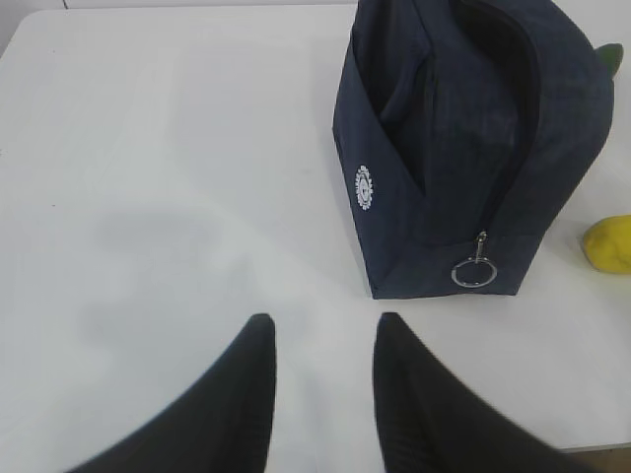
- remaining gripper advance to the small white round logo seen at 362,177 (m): 0.248
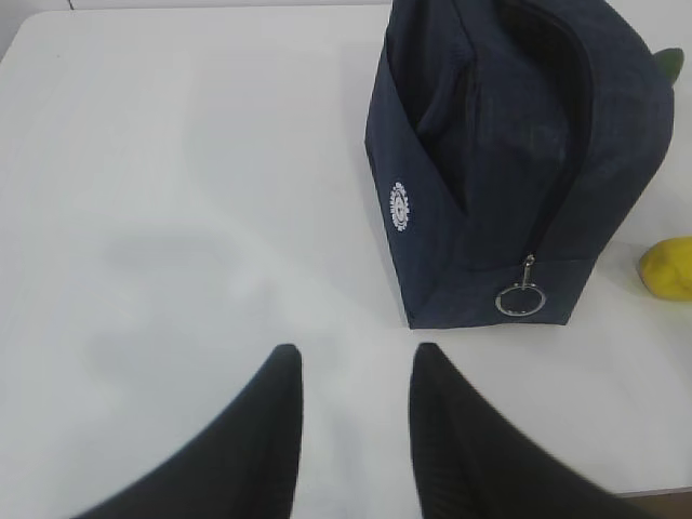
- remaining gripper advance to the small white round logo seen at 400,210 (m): 0.243
